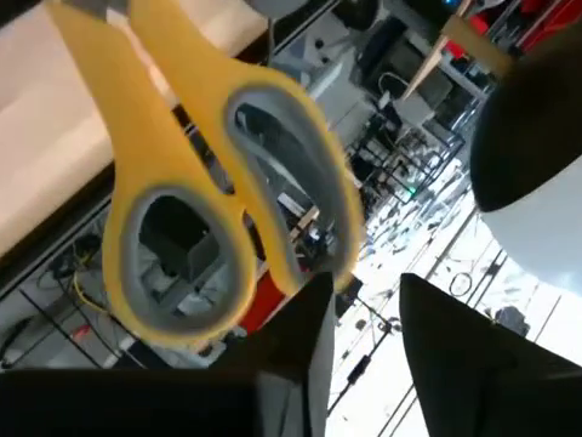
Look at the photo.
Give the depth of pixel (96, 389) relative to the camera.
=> 3.6 centimetres
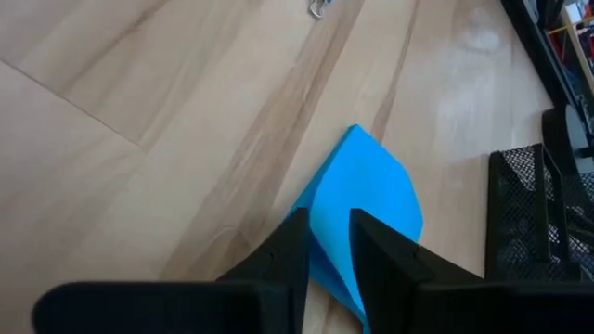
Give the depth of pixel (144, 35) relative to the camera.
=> 8.7 centimetres
